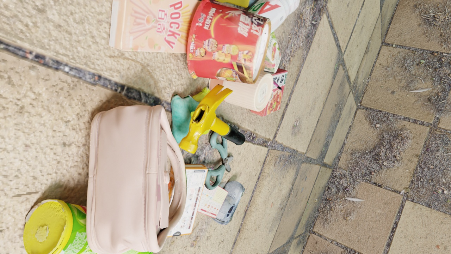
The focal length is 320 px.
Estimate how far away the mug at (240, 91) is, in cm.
65.7
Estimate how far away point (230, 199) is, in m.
0.840
